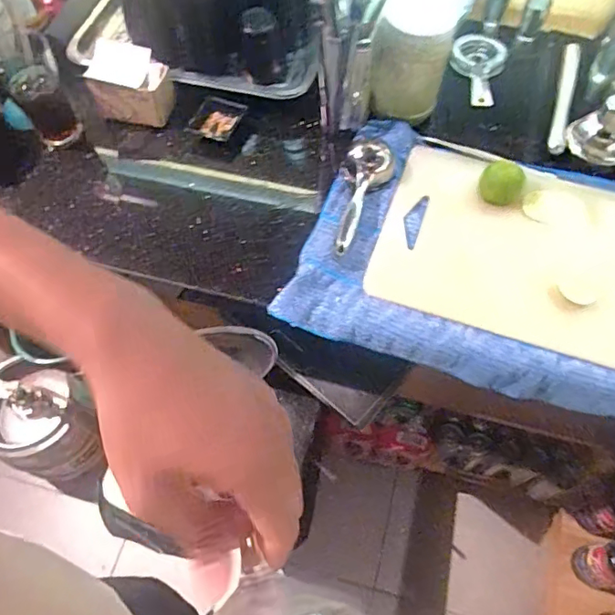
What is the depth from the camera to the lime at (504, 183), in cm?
66.7
